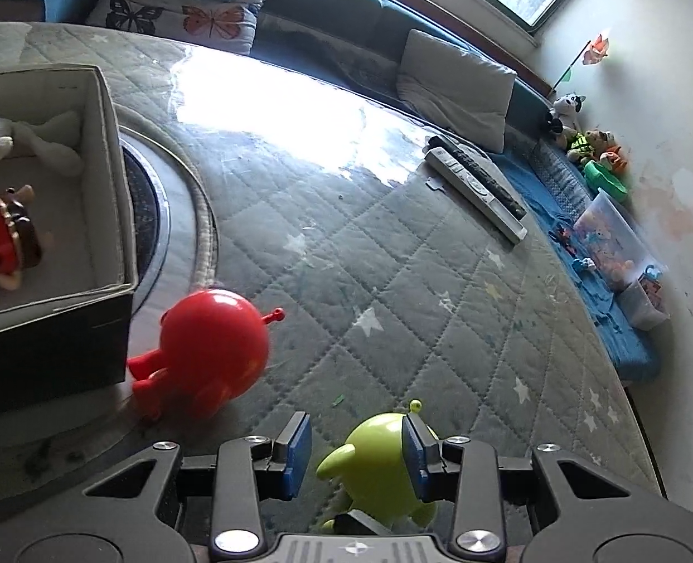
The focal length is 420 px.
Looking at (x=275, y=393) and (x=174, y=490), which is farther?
(x=275, y=393)

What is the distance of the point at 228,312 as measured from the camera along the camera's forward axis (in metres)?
0.16

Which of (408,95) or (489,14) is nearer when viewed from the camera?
(408,95)

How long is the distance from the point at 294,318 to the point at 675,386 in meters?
1.91

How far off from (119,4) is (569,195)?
6.856ft

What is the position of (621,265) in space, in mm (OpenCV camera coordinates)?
(1163, -98, 1484)

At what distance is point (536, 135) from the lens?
2047 mm

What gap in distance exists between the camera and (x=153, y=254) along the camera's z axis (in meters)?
0.23

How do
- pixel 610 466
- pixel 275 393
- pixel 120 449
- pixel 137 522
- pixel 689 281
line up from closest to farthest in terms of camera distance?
1. pixel 137 522
2. pixel 120 449
3. pixel 275 393
4. pixel 610 466
5. pixel 689 281

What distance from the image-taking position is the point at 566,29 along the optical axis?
7.016 ft

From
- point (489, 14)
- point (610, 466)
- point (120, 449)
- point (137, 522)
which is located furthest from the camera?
point (489, 14)

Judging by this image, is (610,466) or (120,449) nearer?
(120,449)

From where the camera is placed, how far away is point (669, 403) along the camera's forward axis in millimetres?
1372

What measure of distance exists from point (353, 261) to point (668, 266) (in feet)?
6.29

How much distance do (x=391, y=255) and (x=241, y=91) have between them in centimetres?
24.3

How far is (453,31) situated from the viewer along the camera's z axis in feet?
6.55

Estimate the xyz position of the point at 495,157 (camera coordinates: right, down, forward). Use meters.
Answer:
(0.685, -0.591, 1.789)

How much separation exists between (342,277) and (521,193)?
1.59 metres

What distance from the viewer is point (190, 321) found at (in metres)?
0.16

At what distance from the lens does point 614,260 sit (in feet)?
4.95

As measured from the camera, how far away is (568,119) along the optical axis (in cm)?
201.8

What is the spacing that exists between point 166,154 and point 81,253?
12.1 cm

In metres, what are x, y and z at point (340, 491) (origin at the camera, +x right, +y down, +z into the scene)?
(-0.004, 0.102, 0.184)
